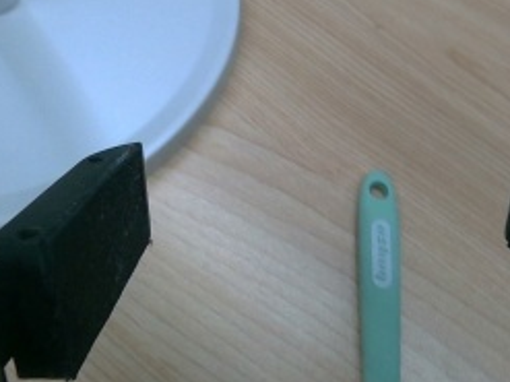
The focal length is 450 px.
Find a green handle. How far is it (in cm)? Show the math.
Position in the image: (376, 205)
Opposite edges: (360, 277), (399, 277)
Apparent size = 399 - 360 = 39 px
True size ~ 1.4 cm
Depth = focal length * true size / apparent size = 450 * 1.4 / 39 = 16.2 cm
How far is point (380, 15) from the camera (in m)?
0.223
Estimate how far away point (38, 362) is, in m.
0.067
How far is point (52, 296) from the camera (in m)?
0.064
